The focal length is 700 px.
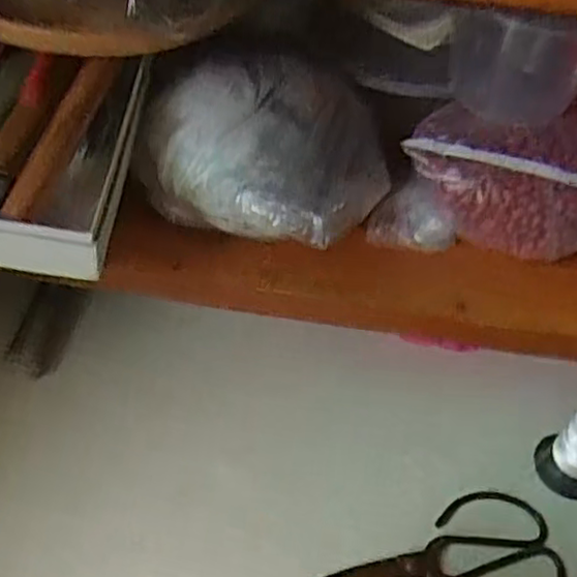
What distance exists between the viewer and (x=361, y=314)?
55.0 centimetres

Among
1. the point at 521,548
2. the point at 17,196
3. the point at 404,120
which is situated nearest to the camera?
the point at 17,196

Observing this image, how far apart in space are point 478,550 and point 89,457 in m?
0.346

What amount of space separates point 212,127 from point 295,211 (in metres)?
0.097

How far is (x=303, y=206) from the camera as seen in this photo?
490 millimetres

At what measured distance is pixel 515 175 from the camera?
1.728ft

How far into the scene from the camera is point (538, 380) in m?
0.677

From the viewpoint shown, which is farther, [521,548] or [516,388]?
[516,388]

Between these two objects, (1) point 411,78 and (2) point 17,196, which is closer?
(2) point 17,196

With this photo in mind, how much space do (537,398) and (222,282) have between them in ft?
1.073

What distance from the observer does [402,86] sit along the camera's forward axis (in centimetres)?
61.4

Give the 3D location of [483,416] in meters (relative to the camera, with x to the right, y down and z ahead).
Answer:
(0.185, 0.120, 0.671)

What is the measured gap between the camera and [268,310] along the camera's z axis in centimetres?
56.2

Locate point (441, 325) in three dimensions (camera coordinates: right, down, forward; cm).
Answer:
(11.7, 2.8, 54.3)

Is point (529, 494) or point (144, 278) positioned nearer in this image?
point (144, 278)

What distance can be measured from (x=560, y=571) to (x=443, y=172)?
0.333 meters

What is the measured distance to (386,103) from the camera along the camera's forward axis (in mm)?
633

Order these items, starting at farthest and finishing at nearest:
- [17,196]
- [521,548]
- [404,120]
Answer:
[404,120]
[521,548]
[17,196]

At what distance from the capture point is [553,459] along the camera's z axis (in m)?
0.616

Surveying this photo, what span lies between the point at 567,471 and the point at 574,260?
185mm

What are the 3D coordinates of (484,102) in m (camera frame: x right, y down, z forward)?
(0.169, -0.161, 0.603)

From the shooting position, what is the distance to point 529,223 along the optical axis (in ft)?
1.761
